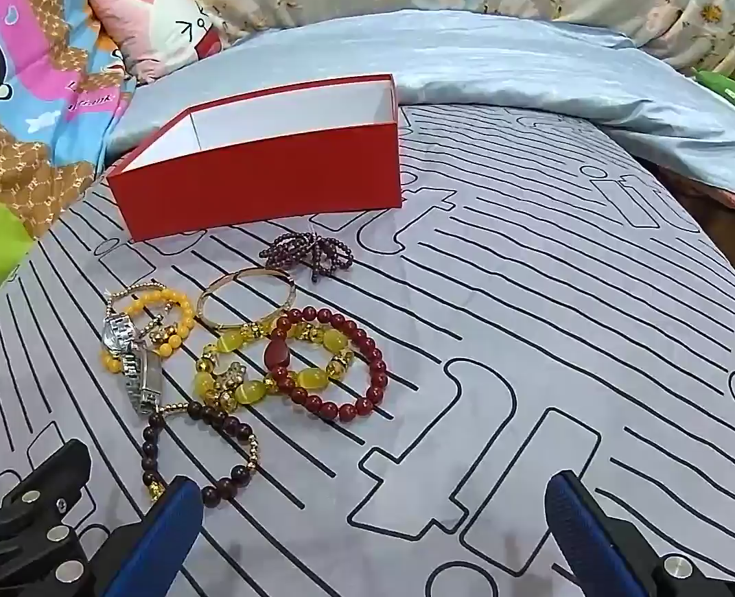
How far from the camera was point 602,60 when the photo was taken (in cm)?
75.0

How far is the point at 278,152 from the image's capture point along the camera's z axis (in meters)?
0.276

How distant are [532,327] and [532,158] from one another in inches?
8.75

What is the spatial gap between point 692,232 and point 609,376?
0.190 meters

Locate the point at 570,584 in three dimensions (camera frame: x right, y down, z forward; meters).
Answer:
(0.073, 0.099, 0.113)

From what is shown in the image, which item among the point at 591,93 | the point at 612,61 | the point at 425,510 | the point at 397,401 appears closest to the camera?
the point at 425,510

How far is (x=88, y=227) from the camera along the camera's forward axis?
0.368m

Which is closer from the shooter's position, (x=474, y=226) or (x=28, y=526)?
(x=28, y=526)

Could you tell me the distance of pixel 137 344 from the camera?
214 mm

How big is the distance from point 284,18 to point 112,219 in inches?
41.01

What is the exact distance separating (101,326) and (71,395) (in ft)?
0.193

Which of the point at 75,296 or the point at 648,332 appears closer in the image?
the point at 648,332

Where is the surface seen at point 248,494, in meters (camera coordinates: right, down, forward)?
(-0.049, 0.078, 0.155)

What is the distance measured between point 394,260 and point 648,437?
6.86 inches

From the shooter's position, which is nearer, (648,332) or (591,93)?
(648,332)

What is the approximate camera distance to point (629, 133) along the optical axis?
474 millimetres

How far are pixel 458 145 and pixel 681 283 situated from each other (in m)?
0.242

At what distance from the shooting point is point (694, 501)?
12.6 centimetres

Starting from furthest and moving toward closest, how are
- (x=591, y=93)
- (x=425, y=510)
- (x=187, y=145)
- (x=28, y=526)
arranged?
1. (x=591, y=93)
2. (x=187, y=145)
3. (x=425, y=510)
4. (x=28, y=526)

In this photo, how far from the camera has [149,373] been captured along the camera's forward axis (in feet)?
0.649

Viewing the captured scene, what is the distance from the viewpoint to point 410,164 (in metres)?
0.363

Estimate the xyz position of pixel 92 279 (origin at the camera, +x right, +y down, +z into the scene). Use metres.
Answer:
(-0.220, -0.023, 0.292)

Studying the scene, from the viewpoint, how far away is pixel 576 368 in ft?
0.610
